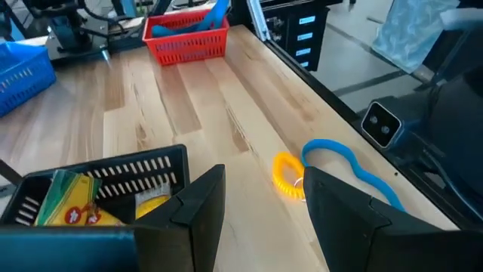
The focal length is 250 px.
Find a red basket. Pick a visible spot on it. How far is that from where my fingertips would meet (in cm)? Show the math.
Where the fingertips would meet: at (265, 180), depth ≈ 11.0 cm
Red basket: at (197, 45), depth ≈ 44.3 cm
Ahead = object depth - fingertip depth = 44.3 - 11.0 = 33.3 cm
Right of the fingertips ≈ -9.3 cm
Down from the fingertips ≈ -18.6 cm
Distance = √(ahead² + right² + down²) = √(33.3² + (-9.3)² + (-18.6)²) = 39.3 cm
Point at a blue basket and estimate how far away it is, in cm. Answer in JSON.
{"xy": [27, 75], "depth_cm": 39.8}
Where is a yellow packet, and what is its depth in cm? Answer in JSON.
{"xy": [74, 187], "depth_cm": 21.0}
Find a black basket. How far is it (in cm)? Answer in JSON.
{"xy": [134, 172], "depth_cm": 24.7}
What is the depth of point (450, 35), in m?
1.659
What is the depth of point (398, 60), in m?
2.030
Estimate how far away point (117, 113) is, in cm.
37.1
